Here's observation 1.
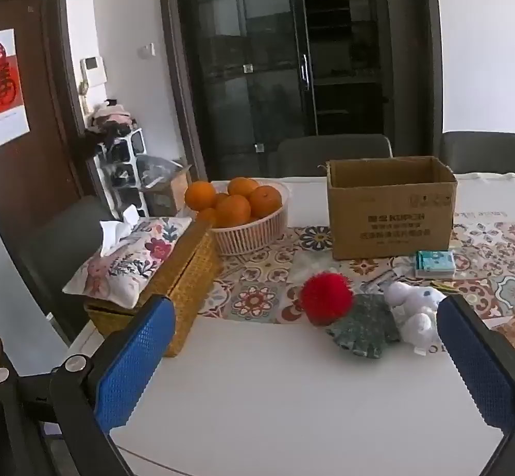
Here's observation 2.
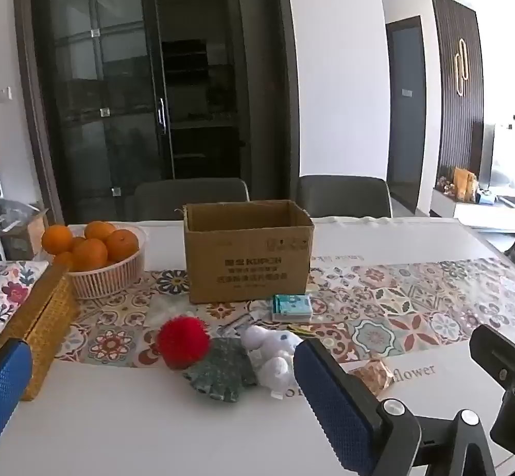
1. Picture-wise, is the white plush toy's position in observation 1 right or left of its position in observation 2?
right
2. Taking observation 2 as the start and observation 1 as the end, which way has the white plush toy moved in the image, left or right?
right
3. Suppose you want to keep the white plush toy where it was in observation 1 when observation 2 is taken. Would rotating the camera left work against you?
no
